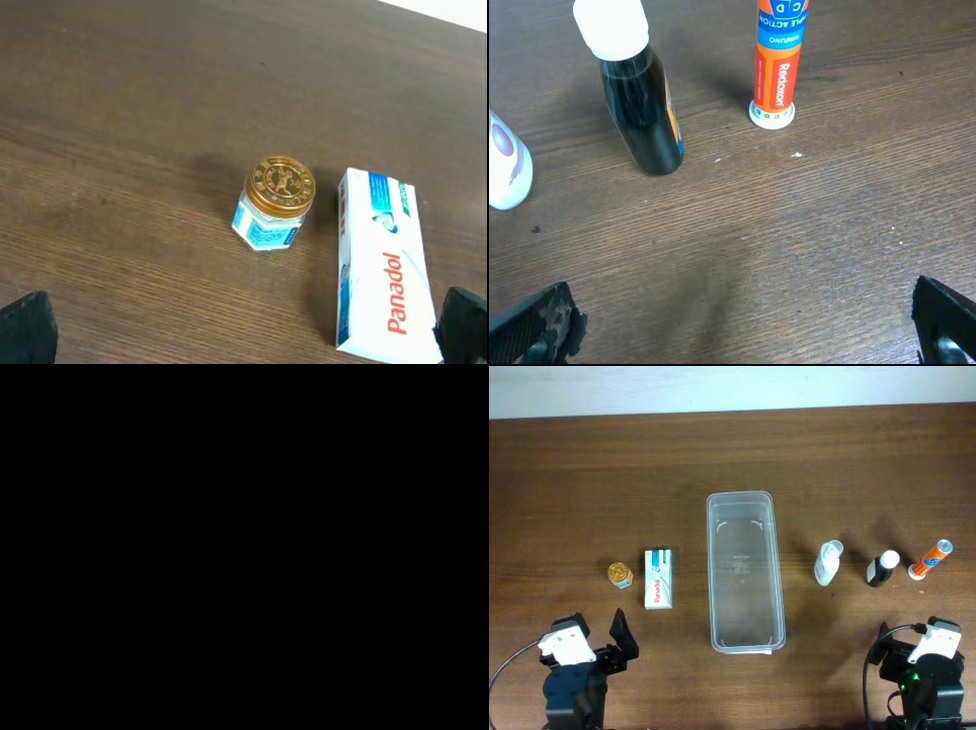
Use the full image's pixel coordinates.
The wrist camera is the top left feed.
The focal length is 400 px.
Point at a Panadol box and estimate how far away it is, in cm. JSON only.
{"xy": [384, 271], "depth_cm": 22.8}
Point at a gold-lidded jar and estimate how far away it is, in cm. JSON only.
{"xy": [275, 201], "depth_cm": 21.7}
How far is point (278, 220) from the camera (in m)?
0.22
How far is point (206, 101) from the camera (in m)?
0.34
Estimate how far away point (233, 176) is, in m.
0.29
